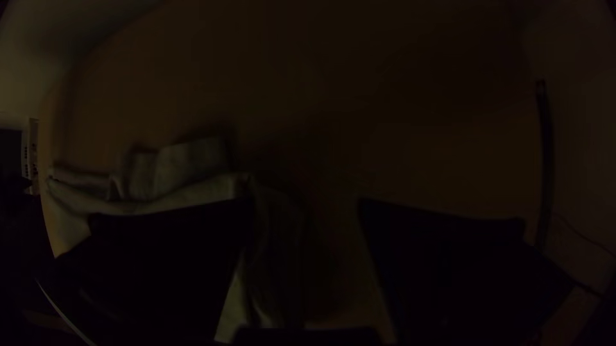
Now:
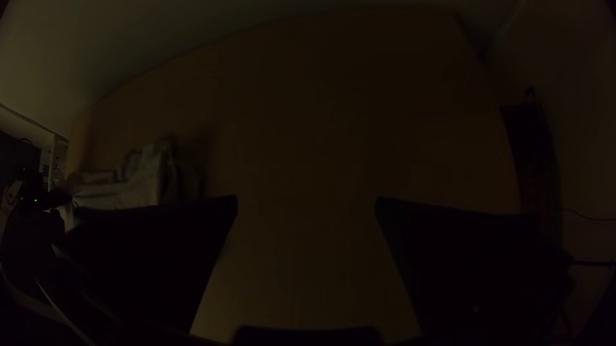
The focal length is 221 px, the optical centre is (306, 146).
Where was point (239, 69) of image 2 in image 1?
[185, 41]
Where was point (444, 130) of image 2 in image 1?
[477, 163]
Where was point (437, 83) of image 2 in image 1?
[479, 88]
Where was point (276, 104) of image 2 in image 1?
[231, 100]
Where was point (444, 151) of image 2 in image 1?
[471, 194]
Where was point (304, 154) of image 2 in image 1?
[269, 187]
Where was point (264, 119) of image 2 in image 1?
[212, 124]
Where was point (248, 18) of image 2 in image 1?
out of view
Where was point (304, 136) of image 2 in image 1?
[270, 157]
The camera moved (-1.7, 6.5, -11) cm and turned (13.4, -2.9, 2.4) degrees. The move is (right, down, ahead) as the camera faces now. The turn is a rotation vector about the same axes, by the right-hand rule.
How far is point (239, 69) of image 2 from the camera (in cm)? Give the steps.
Same point in image 1: (185, 41)
Lens distortion: too large to triangulate
Depth by eye ~ 33.4 cm
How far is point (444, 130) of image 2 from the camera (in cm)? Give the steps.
Same point in image 1: (477, 163)
Lens distortion: too large to triangulate
Depth by eye ~ 25.2 cm
